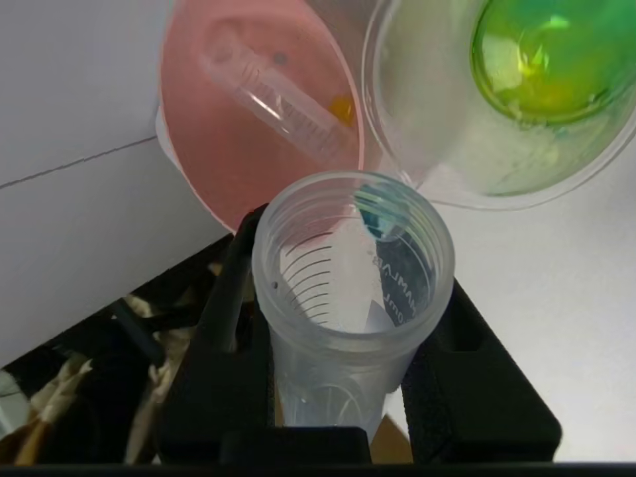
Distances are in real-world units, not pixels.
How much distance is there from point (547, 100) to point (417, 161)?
0.269ft

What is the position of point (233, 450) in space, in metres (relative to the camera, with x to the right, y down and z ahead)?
(-0.012, 0.030, 0.060)

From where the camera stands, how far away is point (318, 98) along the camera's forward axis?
272 mm

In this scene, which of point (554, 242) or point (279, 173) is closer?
point (554, 242)

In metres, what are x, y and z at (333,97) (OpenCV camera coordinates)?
(0.009, -0.088, 0.265)

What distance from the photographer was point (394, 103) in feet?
0.89

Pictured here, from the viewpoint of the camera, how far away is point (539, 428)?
67 mm

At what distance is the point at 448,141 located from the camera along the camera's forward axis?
0.849 ft

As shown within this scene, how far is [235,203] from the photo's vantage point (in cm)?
28.4

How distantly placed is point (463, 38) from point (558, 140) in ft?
0.23

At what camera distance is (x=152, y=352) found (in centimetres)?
74.3

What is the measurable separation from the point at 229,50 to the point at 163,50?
1.57 inches

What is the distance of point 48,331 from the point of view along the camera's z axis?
583 millimetres

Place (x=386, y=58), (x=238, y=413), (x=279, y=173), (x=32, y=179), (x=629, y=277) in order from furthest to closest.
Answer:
(x=32, y=179)
(x=279, y=173)
(x=386, y=58)
(x=629, y=277)
(x=238, y=413)

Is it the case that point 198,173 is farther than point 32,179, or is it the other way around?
point 32,179

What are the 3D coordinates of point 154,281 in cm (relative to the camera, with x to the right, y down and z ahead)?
(-32.5, 8.4, 82.5)

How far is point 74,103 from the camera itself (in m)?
0.31

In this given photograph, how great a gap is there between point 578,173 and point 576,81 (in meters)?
0.05

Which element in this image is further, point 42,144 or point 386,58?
point 42,144

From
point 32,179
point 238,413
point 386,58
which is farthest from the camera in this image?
point 32,179

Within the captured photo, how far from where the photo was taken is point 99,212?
1.500 ft

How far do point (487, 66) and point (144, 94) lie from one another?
283 millimetres
